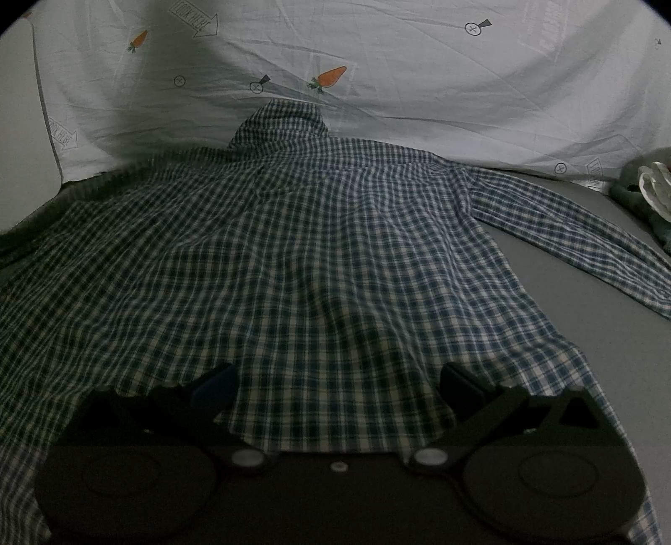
Quick sanity check: the spot at pixel (282, 55) more than 200 mm out from the camera? Answer: yes
how far apart the spot at pixel (282, 55) and the spot at pixel (455, 134)
Reply in plain English. Answer: The real-world distance between the spot at pixel (282, 55) and the spot at pixel (455, 134) is approximately 338 mm.
Out of the spot at pixel (455, 134) and the spot at pixel (357, 190), which is closer in? Reply in plain English. Answer: In the comparison between the spot at pixel (455, 134) and the spot at pixel (357, 190), the closer to the camera is the spot at pixel (357, 190).
The spot at pixel (563, 276) and the spot at pixel (326, 148): which one is nearer to the camera? Reply in plain English. Answer: Of the spot at pixel (563, 276) and the spot at pixel (326, 148), the shallower in depth is the spot at pixel (563, 276).
Of the spot at pixel (467, 308) and the spot at pixel (222, 51), which one is farther from the camera? Reply in plain English. Answer: Depth comparison of the spot at pixel (222, 51) and the spot at pixel (467, 308): the farther is the spot at pixel (222, 51).
